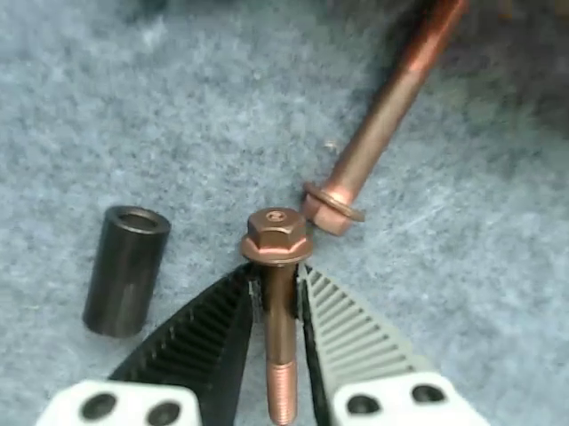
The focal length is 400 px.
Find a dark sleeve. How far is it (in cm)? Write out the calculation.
Position in the image: (127, 272)
Edges: (109, 336), (141, 207)
Size in the image = sqrt((141 - 109)^2 + (336 - 207)^2) = 133 px
True size ≈ 3.7 cm
Distance from the camera = focal length * true size / size in the image = 400 * 3.7 / 133 = 11.1 cm
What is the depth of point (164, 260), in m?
0.125
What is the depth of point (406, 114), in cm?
12.0
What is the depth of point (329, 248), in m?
0.130
